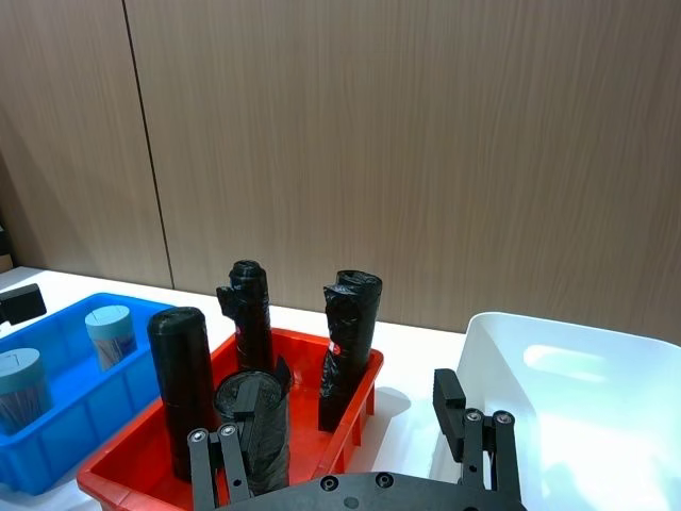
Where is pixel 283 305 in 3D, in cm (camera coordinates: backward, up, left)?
(-70.0, -8.1, 9.1)

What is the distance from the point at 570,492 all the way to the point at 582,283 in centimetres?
27.1

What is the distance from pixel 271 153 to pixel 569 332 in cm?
44.2

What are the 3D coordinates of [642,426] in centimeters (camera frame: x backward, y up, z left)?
(-40.1, -16.5, -29.4)

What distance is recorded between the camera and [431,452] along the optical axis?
41.6 cm

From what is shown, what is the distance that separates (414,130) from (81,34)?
0.52 m

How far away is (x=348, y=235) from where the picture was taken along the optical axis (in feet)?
2.03

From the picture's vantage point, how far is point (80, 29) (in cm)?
62.4

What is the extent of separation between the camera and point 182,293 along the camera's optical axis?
747mm

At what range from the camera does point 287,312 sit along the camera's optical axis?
685 mm

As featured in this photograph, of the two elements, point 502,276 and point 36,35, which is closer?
point 502,276

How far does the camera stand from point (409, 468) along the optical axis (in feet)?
1.31

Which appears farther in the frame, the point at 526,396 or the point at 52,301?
the point at 52,301

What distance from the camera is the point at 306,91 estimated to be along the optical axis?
56.3 centimetres

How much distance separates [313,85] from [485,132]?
23.2 centimetres

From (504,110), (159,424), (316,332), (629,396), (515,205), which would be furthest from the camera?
(316,332)

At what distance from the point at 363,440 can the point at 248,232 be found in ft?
1.21

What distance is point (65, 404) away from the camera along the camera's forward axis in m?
0.38

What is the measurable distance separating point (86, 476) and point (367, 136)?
46.8cm

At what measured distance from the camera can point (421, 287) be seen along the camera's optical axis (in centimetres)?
61.5

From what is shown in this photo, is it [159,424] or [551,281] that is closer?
[159,424]

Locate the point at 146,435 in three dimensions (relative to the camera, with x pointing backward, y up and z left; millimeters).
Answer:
(-360, -156, 166)

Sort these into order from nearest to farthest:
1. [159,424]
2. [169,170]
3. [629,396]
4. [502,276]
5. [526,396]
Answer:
[159,424], [629,396], [526,396], [502,276], [169,170]
